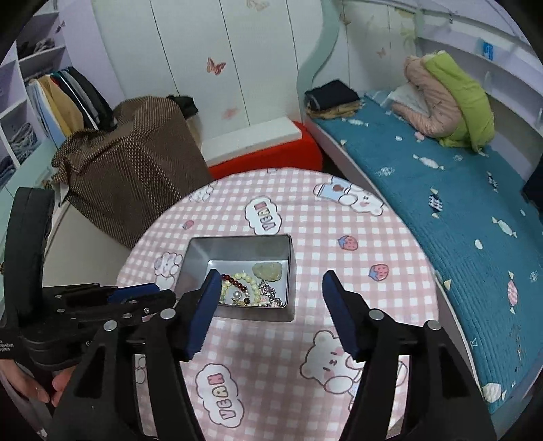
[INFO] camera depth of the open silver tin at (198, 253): 30 cm
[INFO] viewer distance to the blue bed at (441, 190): 65 cm
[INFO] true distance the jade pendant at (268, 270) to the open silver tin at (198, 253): 11 cm
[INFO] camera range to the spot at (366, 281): 26 cm
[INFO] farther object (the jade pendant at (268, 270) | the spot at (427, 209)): the spot at (427, 209)
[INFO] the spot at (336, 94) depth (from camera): 107 cm
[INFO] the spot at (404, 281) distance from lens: 24 cm
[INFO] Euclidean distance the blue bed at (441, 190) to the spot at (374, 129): 54 cm
